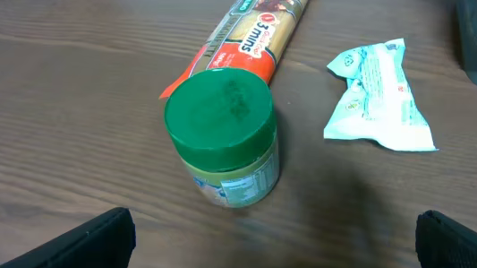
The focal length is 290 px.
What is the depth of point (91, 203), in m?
0.226
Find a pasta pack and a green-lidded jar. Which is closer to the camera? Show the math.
Pasta pack: pixel (245, 45), depth: about 28.5 cm
Green-lidded jar: pixel (219, 109), depth: about 17.1 cm
Depths: 17.1 < 28.5
Answer: green-lidded jar
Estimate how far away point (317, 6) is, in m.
0.387
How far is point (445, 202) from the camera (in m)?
0.212
